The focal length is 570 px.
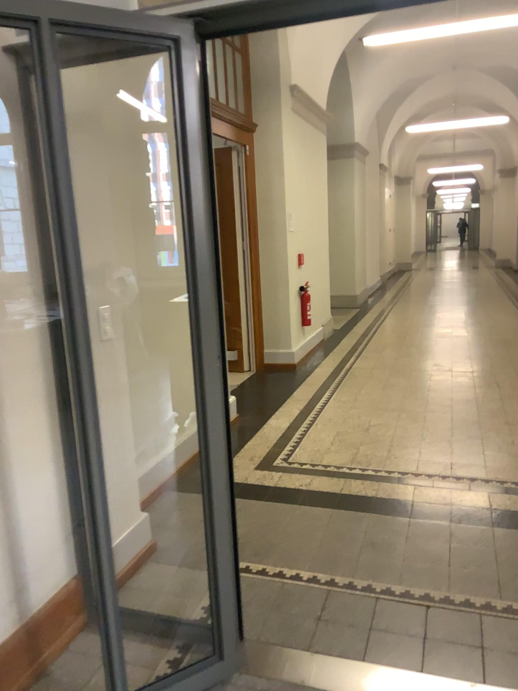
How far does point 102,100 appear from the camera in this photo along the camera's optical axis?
2223mm

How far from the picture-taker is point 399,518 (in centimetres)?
297

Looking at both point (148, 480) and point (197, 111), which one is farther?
point (148, 480)

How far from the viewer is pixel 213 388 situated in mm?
1830

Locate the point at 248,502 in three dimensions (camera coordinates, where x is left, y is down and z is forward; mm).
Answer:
(55, 934, 3244)

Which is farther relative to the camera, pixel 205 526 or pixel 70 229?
pixel 205 526

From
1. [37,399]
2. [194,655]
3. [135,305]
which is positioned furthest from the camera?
[194,655]

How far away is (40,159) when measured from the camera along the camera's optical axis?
147cm

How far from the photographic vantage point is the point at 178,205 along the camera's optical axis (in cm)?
167

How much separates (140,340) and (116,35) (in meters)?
0.82

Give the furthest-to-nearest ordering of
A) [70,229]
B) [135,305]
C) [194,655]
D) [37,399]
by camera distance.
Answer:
[194,655], [37,399], [135,305], [70,229]

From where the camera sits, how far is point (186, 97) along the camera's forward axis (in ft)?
5.40

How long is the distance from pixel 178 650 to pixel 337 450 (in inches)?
81.6

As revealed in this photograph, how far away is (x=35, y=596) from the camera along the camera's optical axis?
1.84 m

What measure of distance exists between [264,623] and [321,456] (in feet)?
5.63

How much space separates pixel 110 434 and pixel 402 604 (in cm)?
143

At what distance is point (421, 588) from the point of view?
2.39 m

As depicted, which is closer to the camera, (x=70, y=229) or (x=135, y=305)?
(x=70, y=229)

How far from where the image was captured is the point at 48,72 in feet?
4.67

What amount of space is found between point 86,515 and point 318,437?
271 cm

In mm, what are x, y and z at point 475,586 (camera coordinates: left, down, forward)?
(-906, 1035, 2381)

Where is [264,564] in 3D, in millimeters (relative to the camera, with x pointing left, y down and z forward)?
(-30, 1037, 2613)

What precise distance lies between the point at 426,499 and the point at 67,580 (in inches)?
77.6
